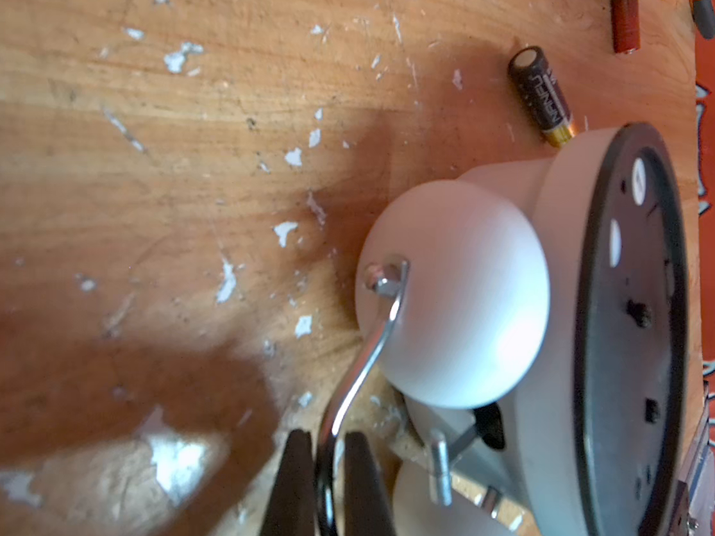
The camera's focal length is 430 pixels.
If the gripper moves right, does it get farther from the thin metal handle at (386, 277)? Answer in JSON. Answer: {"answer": false}
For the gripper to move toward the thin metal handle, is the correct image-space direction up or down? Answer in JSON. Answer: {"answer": "up"}
